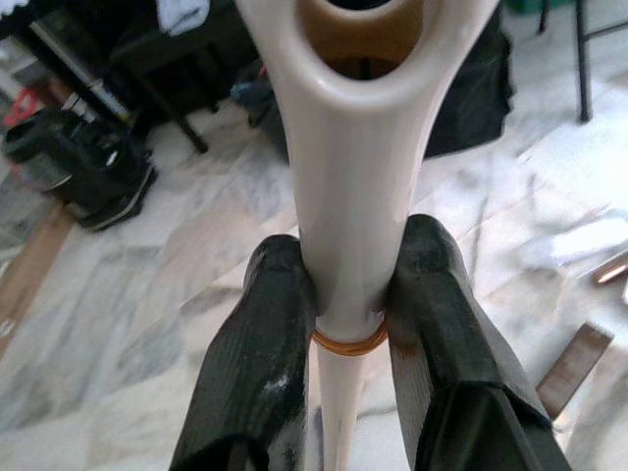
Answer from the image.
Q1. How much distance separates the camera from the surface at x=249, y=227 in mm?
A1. The surface at x=249, y=227 sits 1117 millimeters from the camera.

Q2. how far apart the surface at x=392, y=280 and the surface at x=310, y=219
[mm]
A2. Straight-line distance, the surface at x=392, y=280 to the surface at x=310, y=219: 24 millimeters.

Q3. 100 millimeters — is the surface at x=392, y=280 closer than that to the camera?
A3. yes

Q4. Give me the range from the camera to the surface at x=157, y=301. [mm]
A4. The distance between the lens and the surface at x=157, y=301 is 1089 millimeters.

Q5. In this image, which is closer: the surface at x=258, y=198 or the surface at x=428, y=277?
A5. Weighing the surface at x=258, y=198 against the surface at x=428, y=277 for camera distance, the nearer is the surface at x=428, y=277.

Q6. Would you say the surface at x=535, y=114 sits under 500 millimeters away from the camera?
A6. no

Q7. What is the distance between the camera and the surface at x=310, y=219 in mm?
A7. The photo places the surface at x=310, y=219 at a depth of 74 millimeters.

